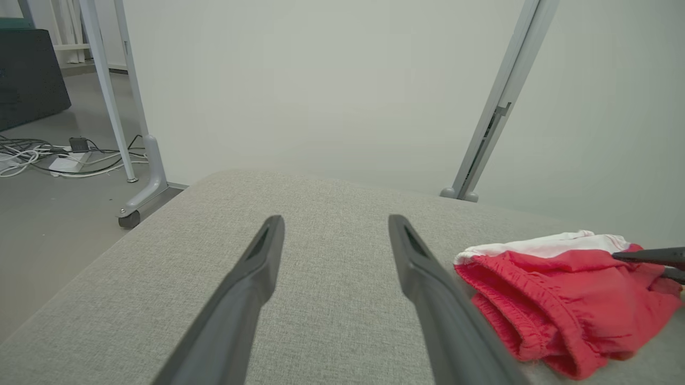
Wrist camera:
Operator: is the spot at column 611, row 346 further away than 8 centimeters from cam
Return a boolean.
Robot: true
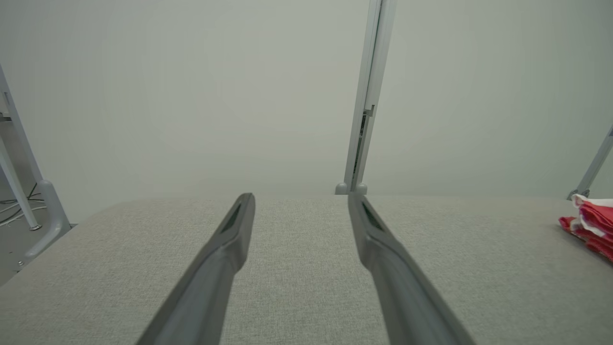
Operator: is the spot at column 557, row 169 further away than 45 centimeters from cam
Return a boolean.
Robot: true
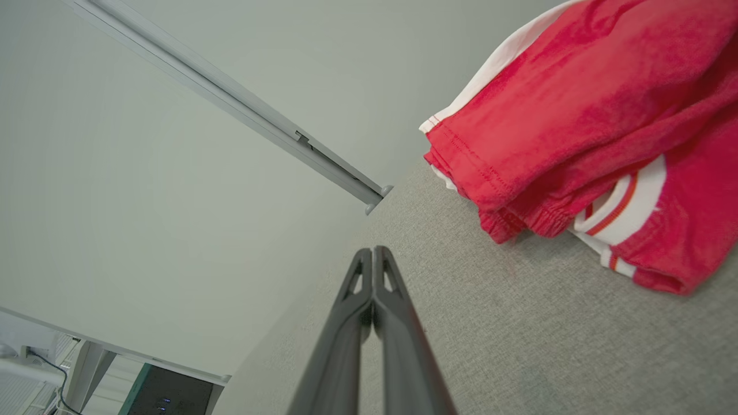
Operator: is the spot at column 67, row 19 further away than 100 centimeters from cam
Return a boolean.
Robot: false
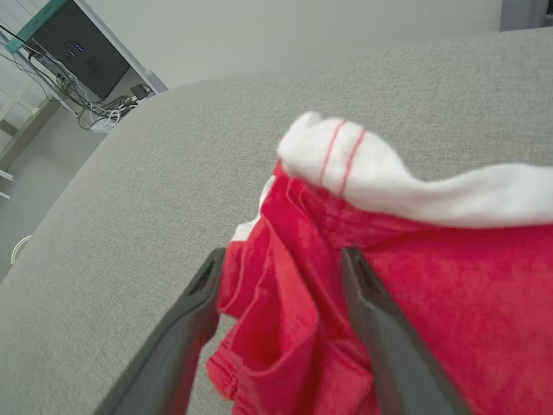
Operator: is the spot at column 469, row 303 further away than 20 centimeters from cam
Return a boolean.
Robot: false
